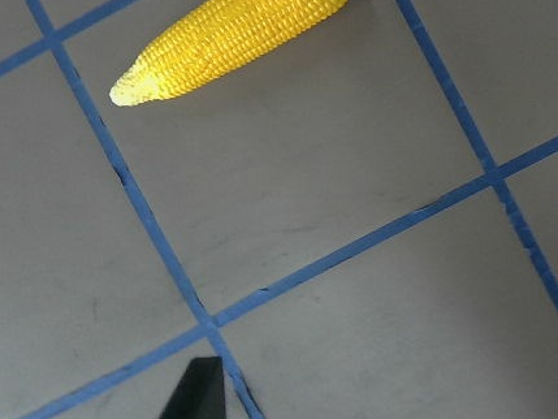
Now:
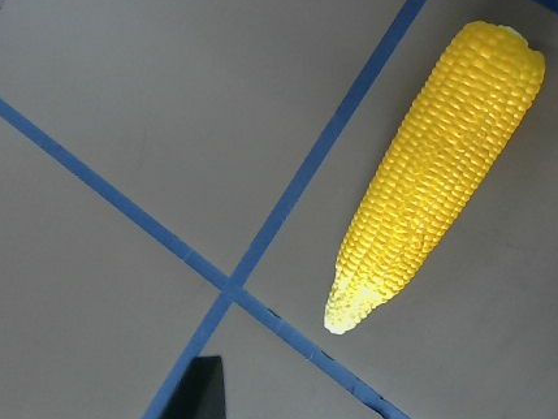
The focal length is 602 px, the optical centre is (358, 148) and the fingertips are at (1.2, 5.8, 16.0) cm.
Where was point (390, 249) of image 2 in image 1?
[181, 59]
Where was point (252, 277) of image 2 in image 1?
[73, 39]
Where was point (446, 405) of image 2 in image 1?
[170, 193]
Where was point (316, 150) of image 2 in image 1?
out of view
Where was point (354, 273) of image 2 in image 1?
[147, 65]
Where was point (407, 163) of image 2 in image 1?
[221, 8]
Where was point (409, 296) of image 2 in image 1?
[180, 107]
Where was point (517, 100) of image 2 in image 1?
[315, 6]
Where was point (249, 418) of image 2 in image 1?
[20, 140]
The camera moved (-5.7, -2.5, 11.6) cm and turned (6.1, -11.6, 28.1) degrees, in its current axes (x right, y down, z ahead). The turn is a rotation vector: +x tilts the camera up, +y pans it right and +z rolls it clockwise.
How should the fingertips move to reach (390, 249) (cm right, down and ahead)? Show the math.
In image 1: (181, 59)
Lens distortion: small
Without the rotation = (181, 59) rotated by (-6.1, 11.6, -28.1) degrees = (299, 185)
Parallax in x = 299 − 390 = -91 px
Pixels from centre = 299 − 358 = -59 px
Depth = (focal length × move right − pixels from centre × move ahead) ÷ parallax = (602 × (-5.7) − (-59) × 11.6) ÷ (-91) = (-3431.4 − (-684.4)) ÷ (-91) = -2747 ÷ (-91) = 30.2 cm
Right of the camera = (x − centre x) × depth ÷ focal length = (390 − 358) × 30.2 ÷ 602 = 1.6 cm
Down from the camera = (y − centre y) × depth ÷ focal length = (249 − 148) × 30.2 ÷ 602 = 5.1 cm
From the fingertips = (right, down, depth) − fingertips = (1.6, 5.1, 30.2) − (1.2, 5.8, 16.0) = (0.4, -0.7, 14.2) cm
If I closed now, would that point be between the fingertips? no
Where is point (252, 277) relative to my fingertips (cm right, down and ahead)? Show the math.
In image 1: (73, 39)
Lens distortion: small
Without the rotation = (73, 39) rotated by (-6.1, 11.6, -28.1) degrees = (206, 215)
Parallax in y = 215 − 277 = -62 px
Pixels from centre = 215 − 148 = 67 px
Depth = (focal length × move down − pixels from centre × move ahead) ÷ parallax = (602 × (-2.5) − 67 × 11.6) ÷ (-62) = (-1505 − 777.2) ÷ (-62) = -2282.2 ÷ (-62) = 36.8 cm
Right of the camera = (x − centre x) × depth ÷ focal length = (252 − 358) × 36.8 ÷ 602 = -6.5 cm
Down from the camera = (y − centre y) × depth ÷ focal length = (277 − 148) × 36.8 ÷ 602 = 7.9 cm
From the fingertips = (right, down, depth) − fingertips = (-6.5, 7.9, 36.8) − (1.2, 5.8, 16.0) = (-7.7, 2.1, 20.8) cm
If I closed now, would that point be between the fingertips? no
